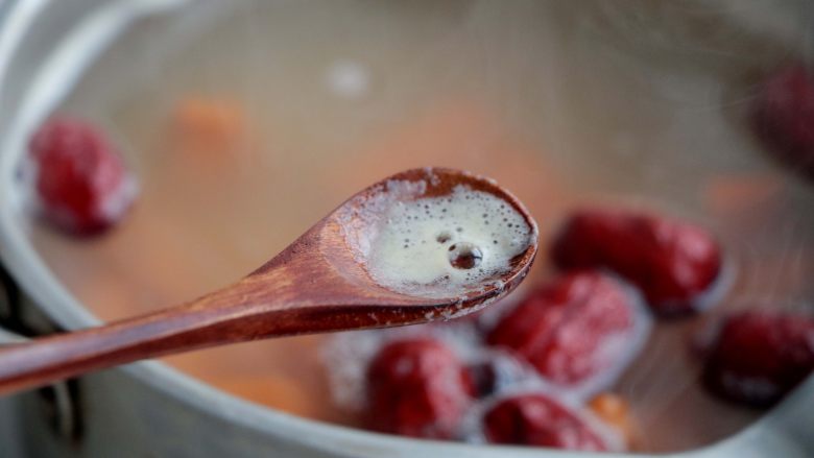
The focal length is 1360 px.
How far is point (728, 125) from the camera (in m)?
0.34
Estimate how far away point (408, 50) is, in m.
0.35
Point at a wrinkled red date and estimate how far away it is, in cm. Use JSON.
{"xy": [643, 254], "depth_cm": 30.3}
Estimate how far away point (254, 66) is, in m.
0.35
